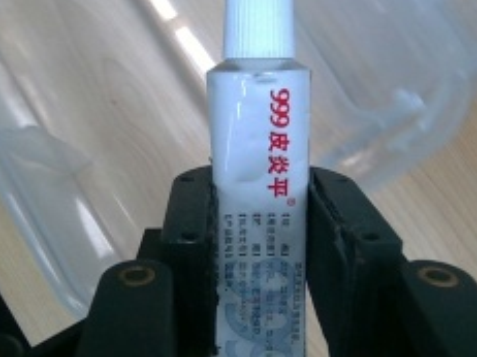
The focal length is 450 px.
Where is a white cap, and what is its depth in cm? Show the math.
Pixel: (259, 19)
Edge pixels: (226, 16), (292, 14)
Size in the image = √((292 - 226)² + (16 - 14)²) = 66 px
Physical size ≈ 1.4 cm
Distance from the camera = focal length · physical size / size in the image = 450 · 1.4 / 66 = 9.5 cm
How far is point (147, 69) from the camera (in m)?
0.29
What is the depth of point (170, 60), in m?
0.29
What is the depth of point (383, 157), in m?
0.28
